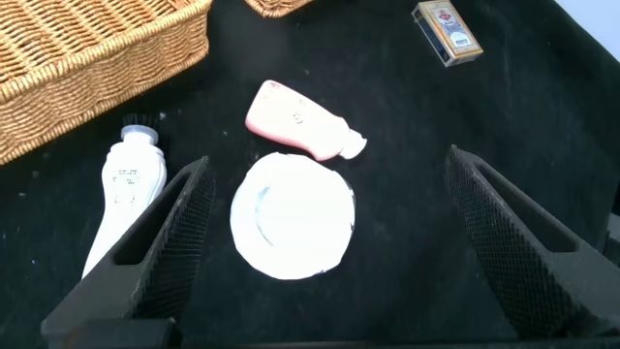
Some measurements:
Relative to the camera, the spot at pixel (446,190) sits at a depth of 34 cm.
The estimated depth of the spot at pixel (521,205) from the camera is 9 cm.
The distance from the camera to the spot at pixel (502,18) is 51 cm.
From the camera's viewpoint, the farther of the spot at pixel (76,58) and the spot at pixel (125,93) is the spot at pixel (125,93).
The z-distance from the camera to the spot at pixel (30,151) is 24 cm.
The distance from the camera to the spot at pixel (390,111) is 36 cm.
